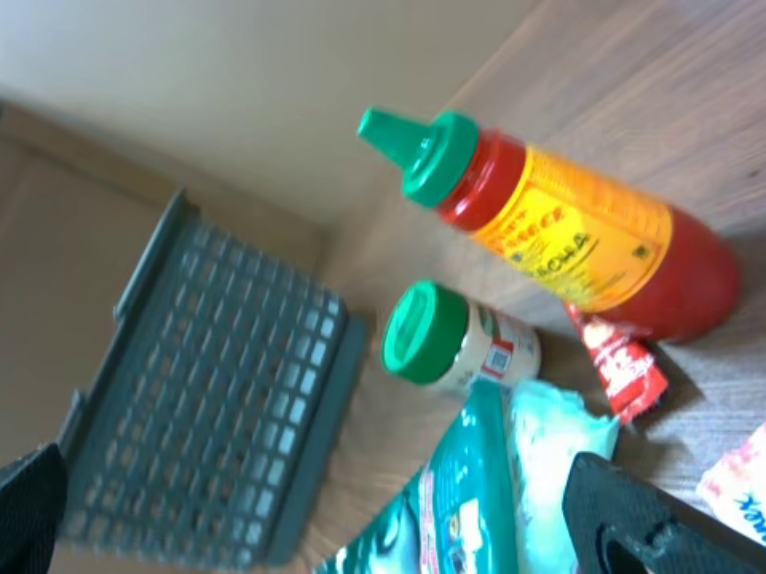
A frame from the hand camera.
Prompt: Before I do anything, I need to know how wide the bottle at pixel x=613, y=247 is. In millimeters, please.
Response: About 49 mm.

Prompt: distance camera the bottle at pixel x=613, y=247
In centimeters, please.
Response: 21.1 cm or so.

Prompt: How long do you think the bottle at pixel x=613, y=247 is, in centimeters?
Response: I'd say 17.0 cm.

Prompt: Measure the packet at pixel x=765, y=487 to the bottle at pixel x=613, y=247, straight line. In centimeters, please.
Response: Somewhere around 9.5 cm.

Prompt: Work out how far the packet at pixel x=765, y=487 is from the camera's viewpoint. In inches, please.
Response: That's 6.6 in.

